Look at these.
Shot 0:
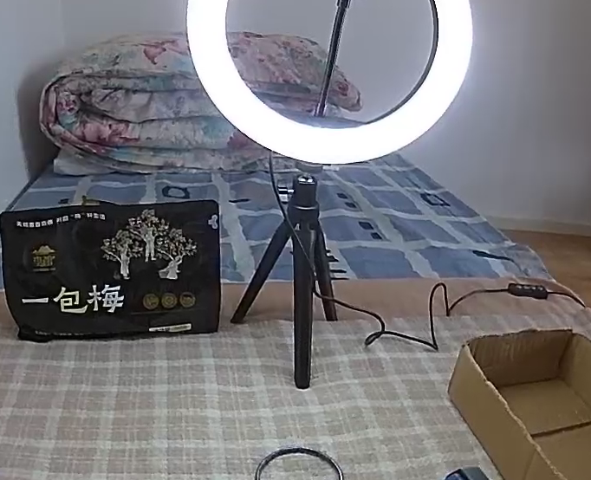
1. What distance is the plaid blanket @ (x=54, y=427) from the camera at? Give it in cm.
41.3
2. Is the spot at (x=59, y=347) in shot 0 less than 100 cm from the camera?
yes
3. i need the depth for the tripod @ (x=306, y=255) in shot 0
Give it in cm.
53.4
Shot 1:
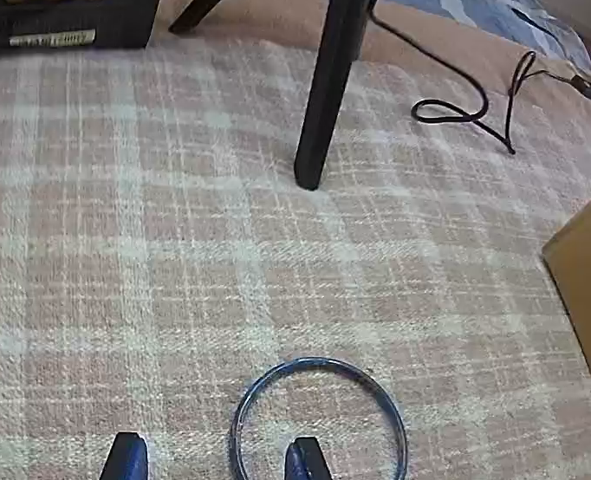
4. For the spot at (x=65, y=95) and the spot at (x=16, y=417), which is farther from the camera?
spot at (x=65, y=95)
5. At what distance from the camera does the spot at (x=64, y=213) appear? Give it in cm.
20.6
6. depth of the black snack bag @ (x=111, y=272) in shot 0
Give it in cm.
54.0
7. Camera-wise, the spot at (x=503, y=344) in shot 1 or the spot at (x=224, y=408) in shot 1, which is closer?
spot at (x=224, y=408) in shot 1
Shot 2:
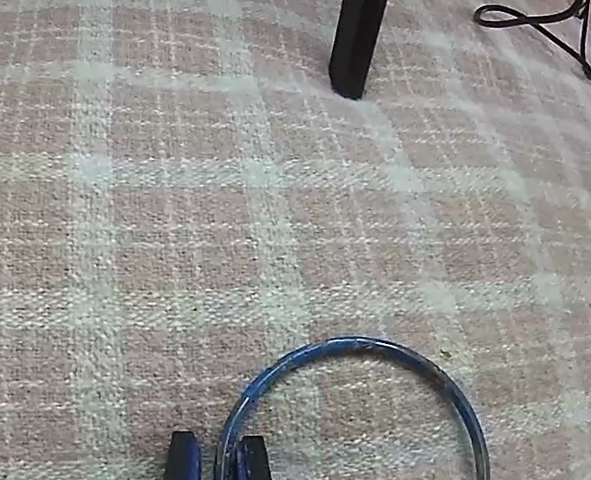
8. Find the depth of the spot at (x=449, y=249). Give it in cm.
16.2
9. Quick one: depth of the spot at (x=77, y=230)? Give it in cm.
12.6
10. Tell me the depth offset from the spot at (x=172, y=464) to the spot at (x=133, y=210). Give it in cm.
3.7
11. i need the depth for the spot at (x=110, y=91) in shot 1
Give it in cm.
25.7
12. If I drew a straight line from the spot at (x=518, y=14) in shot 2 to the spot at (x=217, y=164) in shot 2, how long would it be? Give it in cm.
21.5
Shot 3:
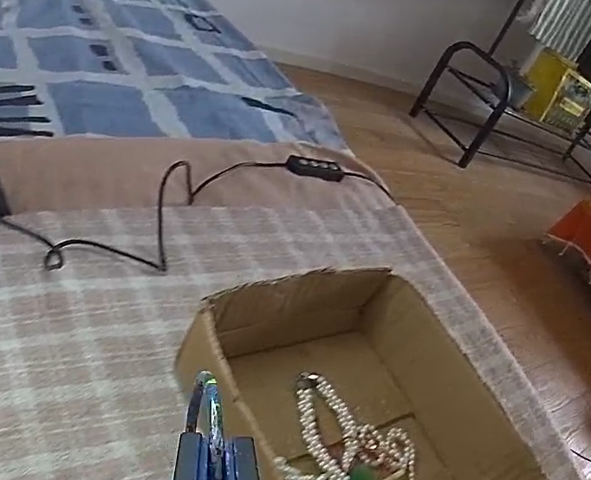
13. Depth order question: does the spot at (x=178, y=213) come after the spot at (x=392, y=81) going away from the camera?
no
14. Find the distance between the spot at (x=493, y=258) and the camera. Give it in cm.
142.0
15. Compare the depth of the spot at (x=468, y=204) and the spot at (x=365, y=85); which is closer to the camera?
spot at (x=468, y=204)
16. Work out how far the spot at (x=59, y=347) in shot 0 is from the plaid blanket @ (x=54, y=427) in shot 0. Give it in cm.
13.5
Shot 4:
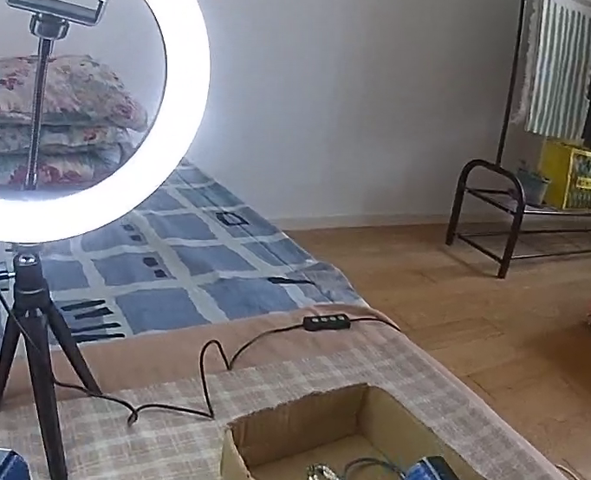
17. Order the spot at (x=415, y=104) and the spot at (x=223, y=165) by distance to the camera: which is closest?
spot at (x=223, y=165)
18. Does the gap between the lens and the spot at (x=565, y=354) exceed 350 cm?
no
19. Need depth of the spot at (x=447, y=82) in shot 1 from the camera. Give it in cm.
38.1
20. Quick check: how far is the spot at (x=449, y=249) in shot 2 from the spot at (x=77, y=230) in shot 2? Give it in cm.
10.8
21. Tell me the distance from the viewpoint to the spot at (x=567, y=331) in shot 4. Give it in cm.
159.2
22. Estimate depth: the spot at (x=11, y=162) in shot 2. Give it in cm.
12.9
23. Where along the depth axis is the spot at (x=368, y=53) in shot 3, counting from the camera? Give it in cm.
201.3
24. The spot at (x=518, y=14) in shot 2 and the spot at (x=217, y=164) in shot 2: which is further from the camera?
spot at (x=518, y=14) in shot 2
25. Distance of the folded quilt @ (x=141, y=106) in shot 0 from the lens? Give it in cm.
115.7
